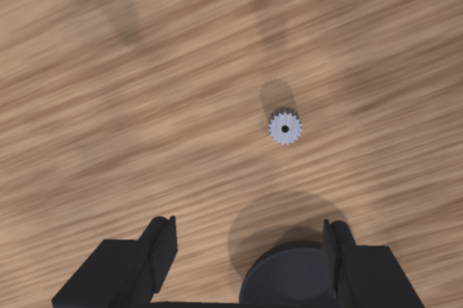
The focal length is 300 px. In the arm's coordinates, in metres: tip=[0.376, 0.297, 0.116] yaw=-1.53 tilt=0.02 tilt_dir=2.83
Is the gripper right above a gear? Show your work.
Gear: at (282, 120)
Spot straight below the gripper: (258, 163)
Error right in the image ≈ 0.020 m
Error up in the image ≈ 0.046 m
Image right, in the arm's axes = (cos(yaw), sin(yaw)) = (cos(-1.53), sin(-1.53)) = (0.041, -0.999)
Image up, in the arm's axes = (-sin(yaw), cos(yaw)) = (0.999, 0.041)
Move = error right * image right + error up * image up = 0.020 * (0.041, -0.999) + 0.046 * (0.999, 0.041) = (0.047, -0.018) m
New position = tip + move = (0.376, 0.297) + (0.047, -0.018) = (0.423, 0.279) m
Distance to move = sqrt(0.047^2 + (-0.018)^2) = 0.050 m
Lined up (within 0.02 m)? 0.050 >= 0.02, so no
